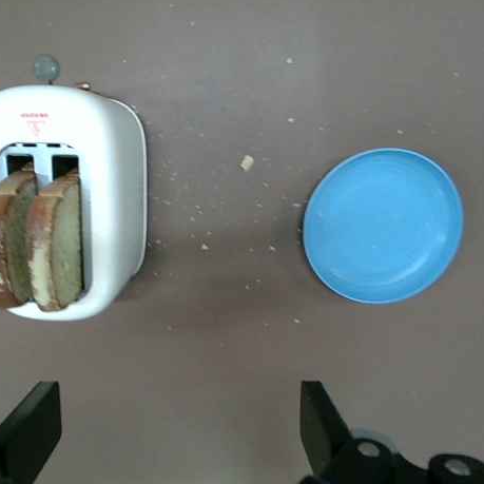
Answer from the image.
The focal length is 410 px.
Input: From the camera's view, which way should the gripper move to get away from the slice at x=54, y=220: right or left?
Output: Right
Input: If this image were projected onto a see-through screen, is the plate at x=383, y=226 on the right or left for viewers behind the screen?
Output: Left
